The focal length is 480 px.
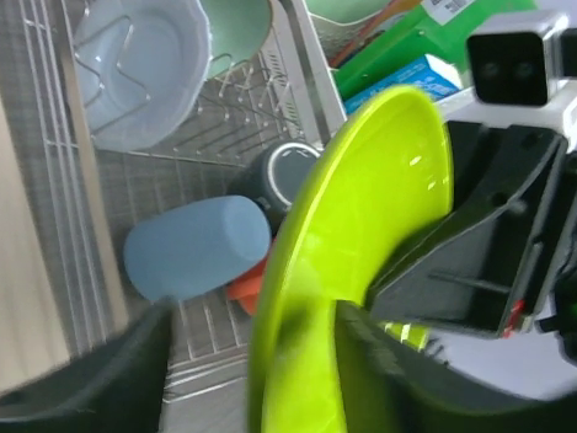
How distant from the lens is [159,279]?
0.378m

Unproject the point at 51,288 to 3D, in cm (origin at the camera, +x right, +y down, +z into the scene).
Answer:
(-17.5, 5.3, 34.5)

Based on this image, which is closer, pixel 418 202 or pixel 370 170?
pixel 370 170

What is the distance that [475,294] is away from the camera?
0.755 ft

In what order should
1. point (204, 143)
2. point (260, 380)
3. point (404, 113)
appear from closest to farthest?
1. point (260, 380)
2. point (404, 113)
3. point (204, 143)

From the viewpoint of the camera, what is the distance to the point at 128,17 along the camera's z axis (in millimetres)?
393

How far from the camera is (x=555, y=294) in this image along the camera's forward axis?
0.308m

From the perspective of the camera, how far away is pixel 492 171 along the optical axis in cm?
22.7

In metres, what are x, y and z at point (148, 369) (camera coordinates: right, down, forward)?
(-0.033, 0.036, 0.109)

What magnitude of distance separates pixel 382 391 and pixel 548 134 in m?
0.181

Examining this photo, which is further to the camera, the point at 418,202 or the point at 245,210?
the point at 245,210

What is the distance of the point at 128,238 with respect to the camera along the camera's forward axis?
39.7 centimetres

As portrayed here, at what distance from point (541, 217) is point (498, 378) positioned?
70.5cm

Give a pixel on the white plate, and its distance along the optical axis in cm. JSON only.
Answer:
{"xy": [138, 63], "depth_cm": 39.1}

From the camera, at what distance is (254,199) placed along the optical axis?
1.536ft

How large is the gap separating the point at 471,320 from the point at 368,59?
477mm

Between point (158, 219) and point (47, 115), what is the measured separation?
0.453 feet

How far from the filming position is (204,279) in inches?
14.54
